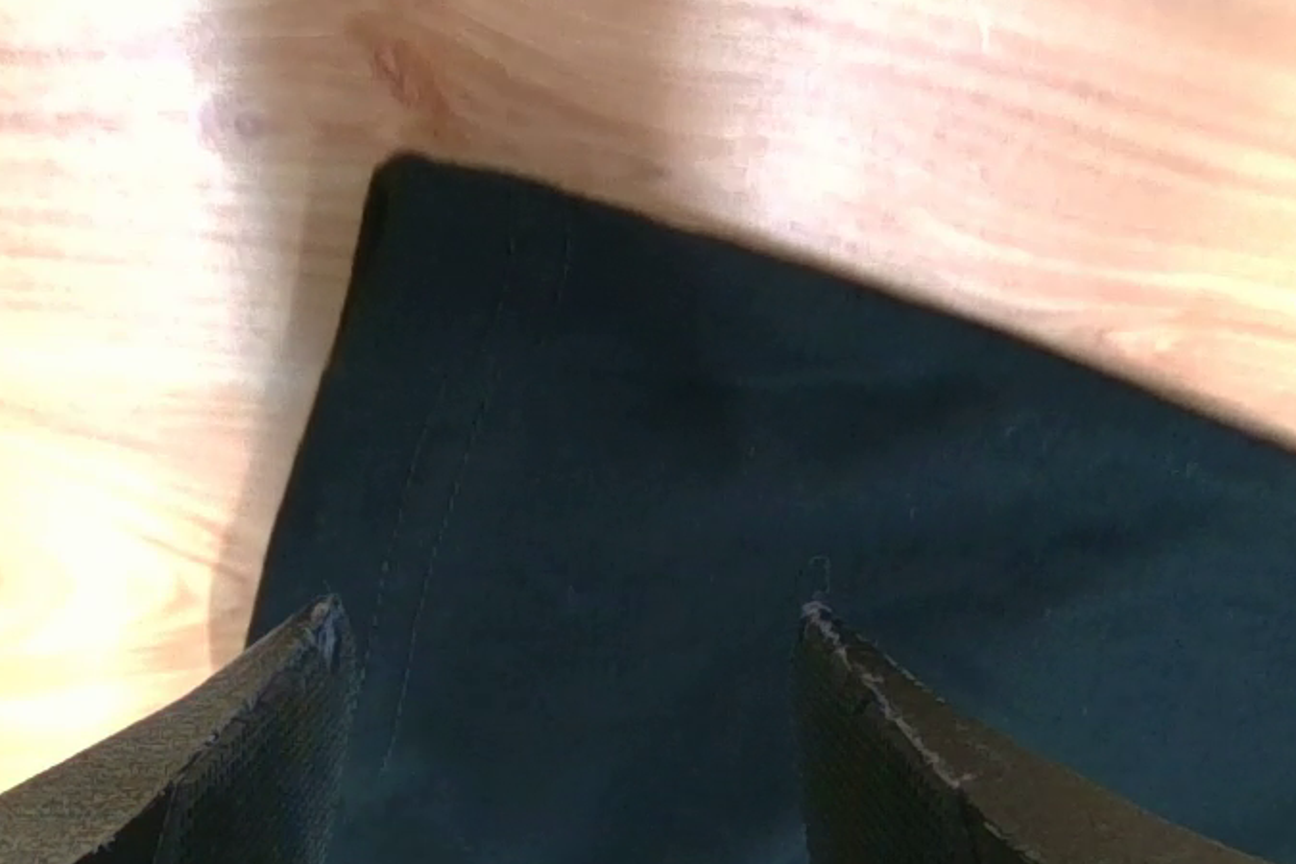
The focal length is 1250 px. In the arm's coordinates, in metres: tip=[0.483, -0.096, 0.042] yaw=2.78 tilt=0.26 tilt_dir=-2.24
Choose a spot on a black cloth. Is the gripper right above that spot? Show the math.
Black cloth: pixel (655, 438)
Going straight down, the gripper lands at: (554, 486)
Gap right in the picture ≈ 0.013 m
Gap up in the picture ≈ 0.007 m
Picture right, in the arm's axes = (cos(yaw), sin(yaw)) = (cos(2.78), sin(2.78)) = (-0.935, 0.354)
Picture up, in the arm's axes = (-sin(yaw), cos(yaw)) = (-0.354, -0.935)
Move = gap right × picture right + gap up × picture up = 0.013 × (-0.935, 0.354) + 0.007 × (-0.354, -0.935) = (-0.015, -0.002) m
Target = tip + move = (0.483, -0.096) + (-0.015, -0.002) = (0.468, -0.098) m
Distance to move = √((-0.015)² + (-0.002)²) = 0.015 m
Lined up (within 0.02 m)? 0.015 < 0.02, so yes
